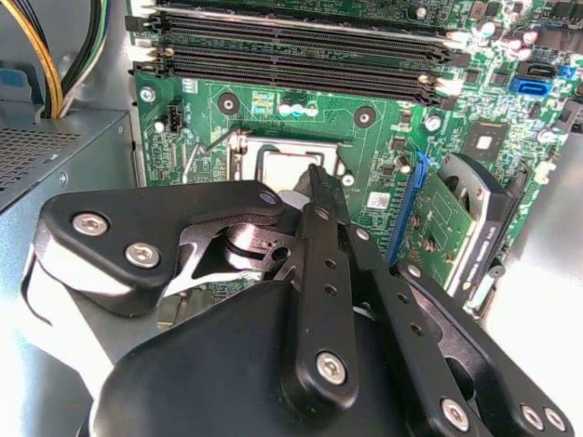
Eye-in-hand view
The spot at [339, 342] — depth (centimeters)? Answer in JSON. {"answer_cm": 7.2}
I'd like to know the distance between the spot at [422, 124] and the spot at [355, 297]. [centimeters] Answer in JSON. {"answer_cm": 13.6}
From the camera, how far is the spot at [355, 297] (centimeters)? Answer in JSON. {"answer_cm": 10.8}
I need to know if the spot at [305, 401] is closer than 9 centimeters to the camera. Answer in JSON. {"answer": true}
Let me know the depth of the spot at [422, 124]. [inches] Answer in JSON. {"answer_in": 8.1}
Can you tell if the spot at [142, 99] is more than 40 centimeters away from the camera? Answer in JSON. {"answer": false}
